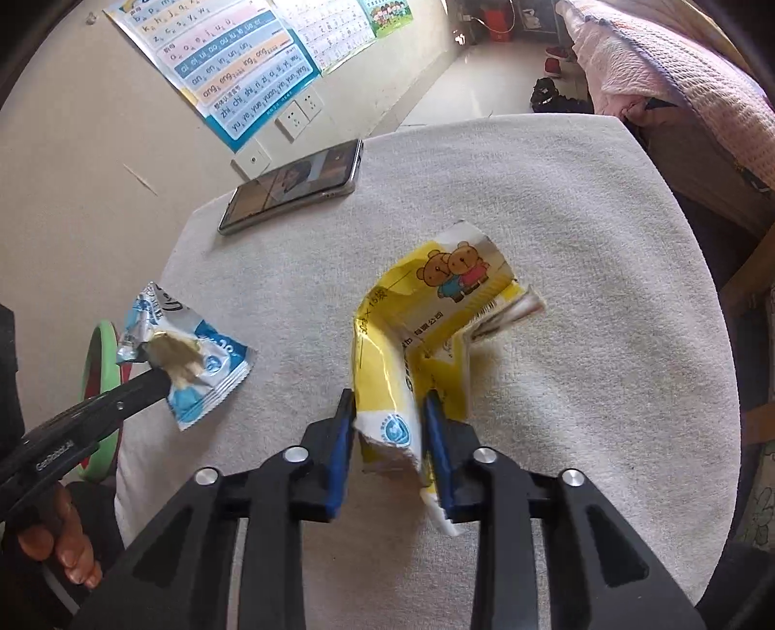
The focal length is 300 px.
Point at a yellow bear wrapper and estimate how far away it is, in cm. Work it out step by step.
Position in the image: (418, 320)
Opposite edges: (355, 316), (467, 369)
Size in the image = sqrt((467 - 355)^2 + (369 - 316)^2) = 124 px
True size: about 5.0 cm
Depth = focal length * true size / size in the image = 300 * 5.0 / 124 = 12.1 cm
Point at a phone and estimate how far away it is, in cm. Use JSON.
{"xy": [327, 173], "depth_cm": 22.9}
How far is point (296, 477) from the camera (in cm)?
7.1
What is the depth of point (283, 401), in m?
0.167
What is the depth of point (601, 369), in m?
0.112
